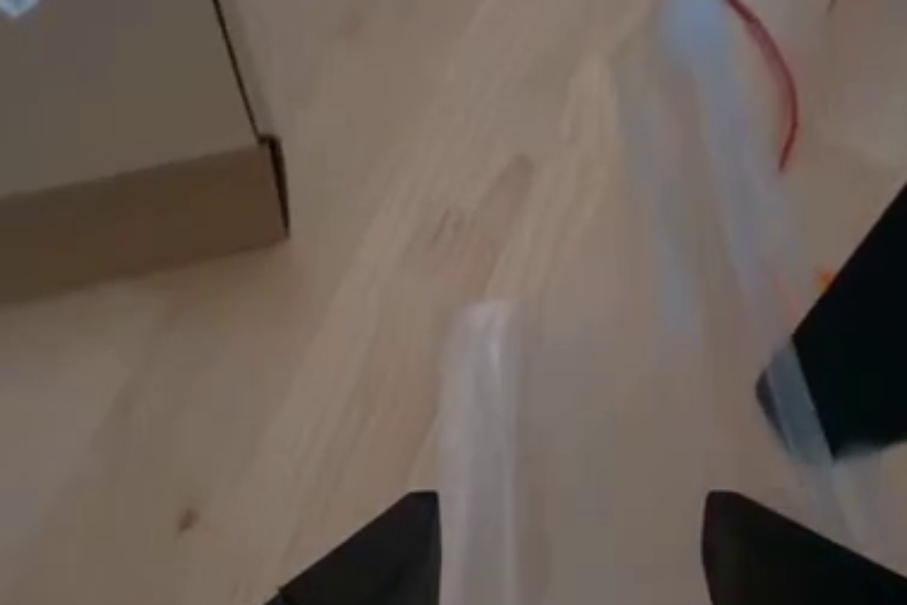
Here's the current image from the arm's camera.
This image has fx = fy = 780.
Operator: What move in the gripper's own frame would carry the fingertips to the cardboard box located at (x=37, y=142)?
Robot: 0.123 m left; 0.048 m up; 0.098 m forward
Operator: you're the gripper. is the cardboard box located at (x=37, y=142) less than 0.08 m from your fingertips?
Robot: No
